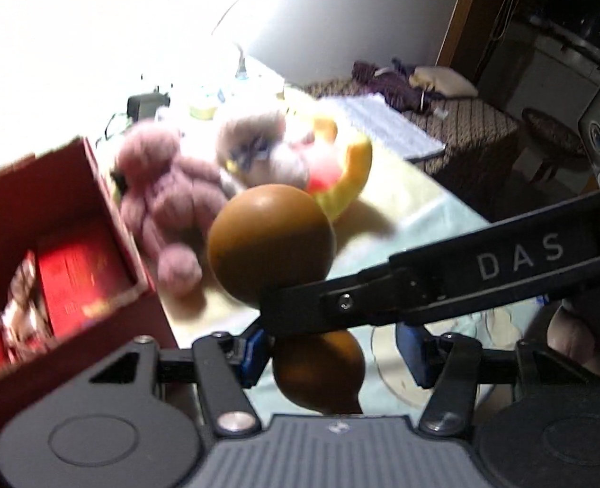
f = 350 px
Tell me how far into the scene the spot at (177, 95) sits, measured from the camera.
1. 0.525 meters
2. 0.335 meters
1
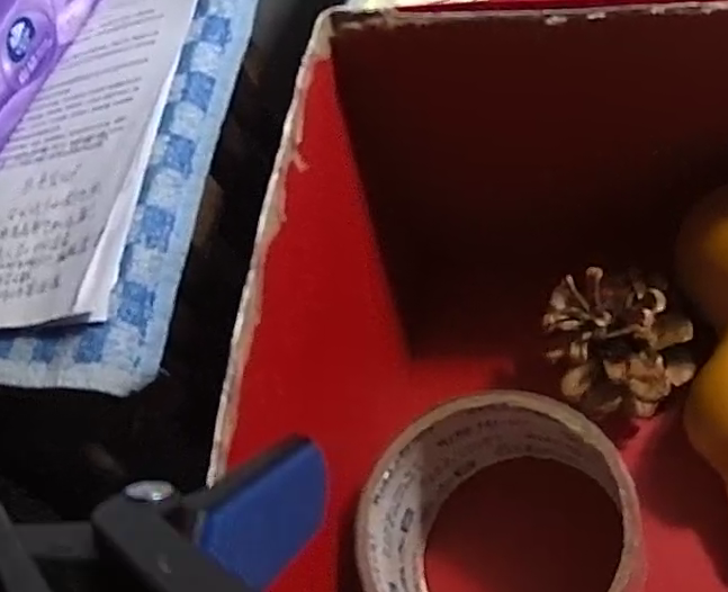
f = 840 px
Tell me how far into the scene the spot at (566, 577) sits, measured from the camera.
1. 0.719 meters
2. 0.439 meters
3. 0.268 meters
3
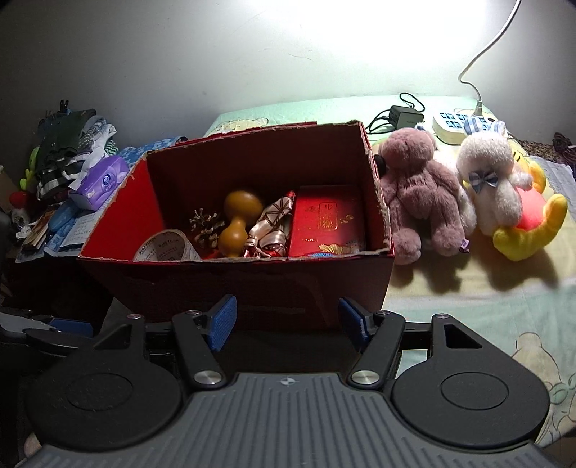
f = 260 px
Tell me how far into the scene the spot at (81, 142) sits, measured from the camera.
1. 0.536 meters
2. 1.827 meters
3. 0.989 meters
1
